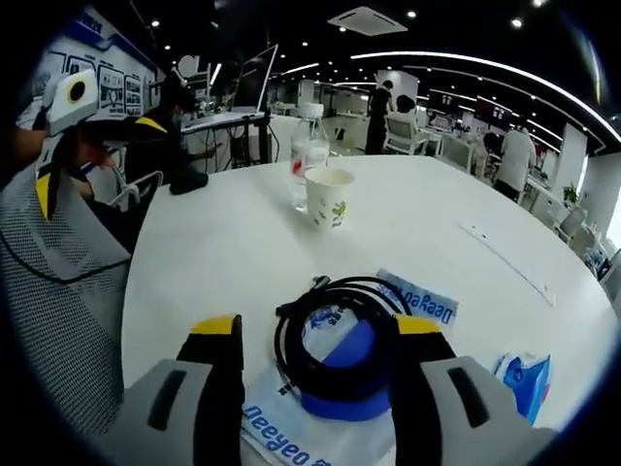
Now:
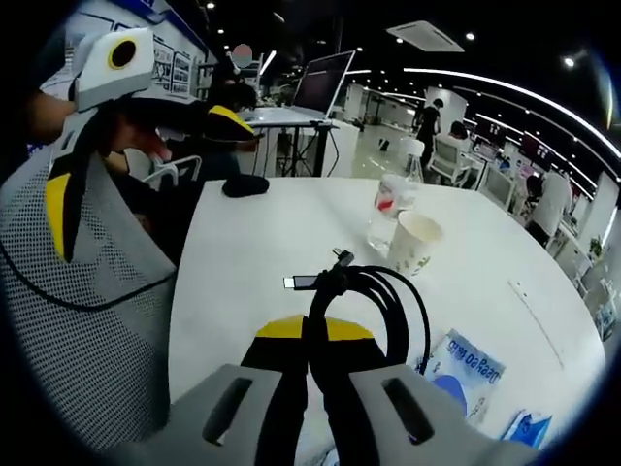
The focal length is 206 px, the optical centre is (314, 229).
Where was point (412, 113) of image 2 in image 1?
[366, 98]
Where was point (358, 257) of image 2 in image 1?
[286, 222]
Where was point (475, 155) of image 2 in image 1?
[431, 128]
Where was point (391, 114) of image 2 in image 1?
[346, 103]
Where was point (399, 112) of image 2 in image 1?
[353, 100]
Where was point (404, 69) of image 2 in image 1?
[351, 57]
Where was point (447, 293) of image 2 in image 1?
[380, 240]
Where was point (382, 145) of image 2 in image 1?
[338, 134]
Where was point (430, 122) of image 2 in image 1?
[381, 103]
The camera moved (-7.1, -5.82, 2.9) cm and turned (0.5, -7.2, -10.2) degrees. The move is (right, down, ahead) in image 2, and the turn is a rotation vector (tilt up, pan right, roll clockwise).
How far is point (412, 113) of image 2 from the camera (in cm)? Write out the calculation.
Match in image 1: (366, 98)
Lens distortion: too large to triangulate
Estimated depth ≈ 430.2 cm
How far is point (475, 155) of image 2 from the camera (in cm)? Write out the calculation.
Match in image 1: (431, 128)
Lens distortion: too large to triangulate
Estimated depth ≈ 251.2 cm
